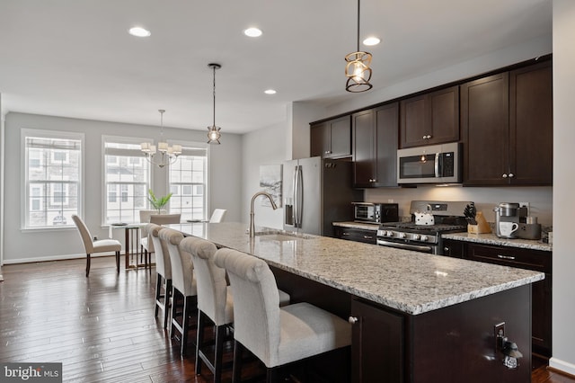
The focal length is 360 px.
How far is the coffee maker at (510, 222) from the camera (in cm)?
312.9
